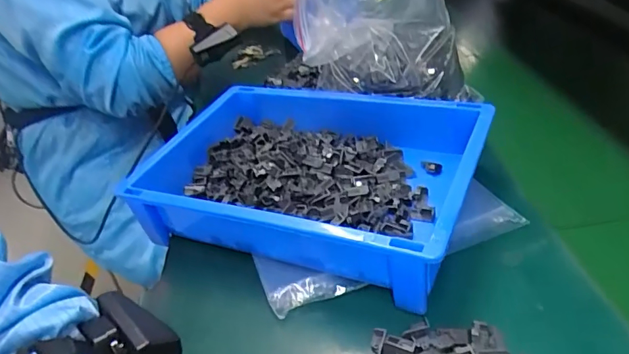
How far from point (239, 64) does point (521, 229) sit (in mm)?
576

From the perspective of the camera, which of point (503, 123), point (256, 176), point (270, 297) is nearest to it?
point (270, 297)

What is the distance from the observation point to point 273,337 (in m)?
0.364

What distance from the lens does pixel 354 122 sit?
51.1 cm

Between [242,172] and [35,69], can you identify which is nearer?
[242,172]

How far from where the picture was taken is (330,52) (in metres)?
0.516

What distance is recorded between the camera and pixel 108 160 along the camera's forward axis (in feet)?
2.601

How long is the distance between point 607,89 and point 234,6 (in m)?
0.686

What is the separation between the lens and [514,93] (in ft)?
2.182

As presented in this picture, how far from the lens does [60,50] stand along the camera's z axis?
2.111 ft

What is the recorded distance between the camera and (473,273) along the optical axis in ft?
1.230

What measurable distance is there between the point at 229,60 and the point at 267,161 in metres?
0.405

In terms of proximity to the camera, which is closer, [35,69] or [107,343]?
[107,343]

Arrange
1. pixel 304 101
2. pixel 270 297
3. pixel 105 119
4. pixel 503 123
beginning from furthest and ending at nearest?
pixel 105 119 → pixel 503 123 → pixel 304 101 → pixel 270 297

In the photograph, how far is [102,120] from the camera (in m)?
0.789

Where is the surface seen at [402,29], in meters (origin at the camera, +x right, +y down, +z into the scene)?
(0.090, -0.149, 0.475)

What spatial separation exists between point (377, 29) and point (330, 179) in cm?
16.1

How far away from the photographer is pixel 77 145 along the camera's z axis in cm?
79.0

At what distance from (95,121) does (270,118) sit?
1.261ft

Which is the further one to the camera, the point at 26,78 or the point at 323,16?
the point at 26,78

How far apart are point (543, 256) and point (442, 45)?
0.789ft

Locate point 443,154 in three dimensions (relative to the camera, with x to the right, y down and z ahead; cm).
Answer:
(13.3, -2.4, 48.6)

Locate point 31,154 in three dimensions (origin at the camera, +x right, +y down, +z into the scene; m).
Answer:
(-0.494, -0.040, 0.818)
